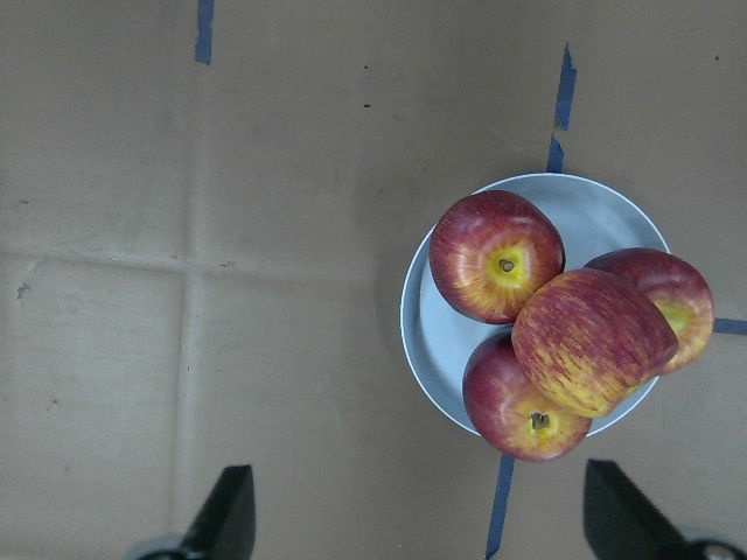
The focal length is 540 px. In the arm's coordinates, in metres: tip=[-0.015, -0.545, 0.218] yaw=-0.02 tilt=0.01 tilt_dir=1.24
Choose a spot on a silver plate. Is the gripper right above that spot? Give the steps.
Silver plate: at (595, 218)
Going straight down, the gripper lands at: (394, 336)
Error right in the picture ≈ 0.131 m
Error up in the picture ≈ 0.078 m
Picture right, in the arm's axes = (cos(yaw), sin(yaw)) = (cos(-0.02), sin(-0.02)) = (1.000, -0.020)
Picture up, in the arm's axes = (-sin(yaw), cos(yaw)) = (0.020, 1.000)
Move = error right × picture right + error up × picture up = 0.131 × (1.000, -0.020) + 0.078 × (0.020, 1.000) = (0.133, 0.075) m
Target = tip + move = (-0.015, -0.545) + (0.133, 0.075) = (0.118, -0.470) m
Length of the move = √(0.133² + 0.075²) = 0.153 m
Lined up (within 0.02 m)? 0.153 ≥ 0.02, so no
